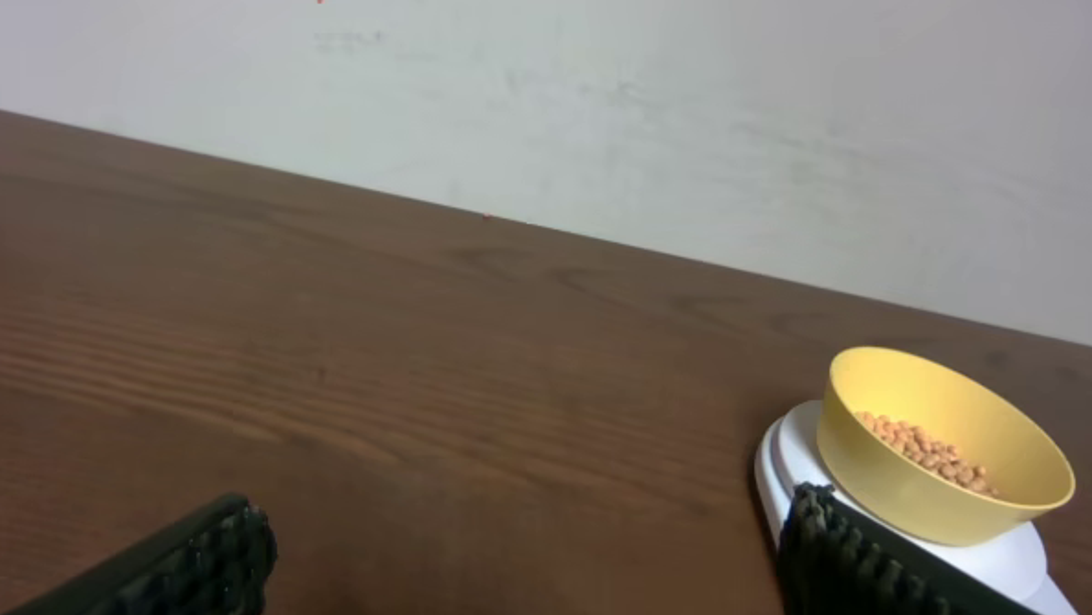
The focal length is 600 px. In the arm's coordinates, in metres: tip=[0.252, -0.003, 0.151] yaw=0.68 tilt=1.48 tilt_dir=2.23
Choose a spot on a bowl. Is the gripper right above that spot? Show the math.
Bowl: pixel (887, 382)
Going straight down, the gripper lands: below the picture
Error right in the picture ≈ 0.238 m
Error up in the picture ≈ 0.223 m
Picture right, in the arm's axes = (cos(yaw), sin(yaw)) = (cos(0.68), sin(0.68)) = (0.778, 0.629)
Picture up, in the arm's axes = (-sin(yaw), cos(yaw)) = (-0.629, 0.778)
Move = error right × picture right + error up × picture up = 0.238 × (0.778, 0.629) + 0.223 × (-0.629, 0.778) = (0.045, 0.323) m
Goal = tip + move = (0.252, -0.003) + (0.045, 0.323) = (0.297, 0.320) m
Distance to move = √(0.045² + 0.323²) = 0.326 m
Lined up (within 0.02 m)? 0.326 ≥ 0.02, so no
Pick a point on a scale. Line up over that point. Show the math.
Scale: pixel (1006, 564)
Going straight down, the gripper lands: below the picture
Error right in the picture ≈ 0.269 m
Error up in the picture ≈ 0.126 m
Picture right, in the arm's axes = (cos(yaw), sin(yaw)) = (cos(0.68), sin(0.68)) = (0.778, 0.629)
Picture up, in the arm's axes = (-sin(yaw), cos(yaw)) = (-0.629, 0.778)
Move = error right × picture right + error up × picture up = 0.269 × (0.778, 0.629) + 0.126 × (-0.629, 0.778) = (0.130, 0.267) m
Goal = tip + move = (0.252, -0.003) + (0.130, 0.267) = (0.382, 0.264) m
Distance to move = √(0.130² + 0.267²) = 0.297 m
Already lined up (within 0.02 m)? 0.297 ≥ 0.02, so no
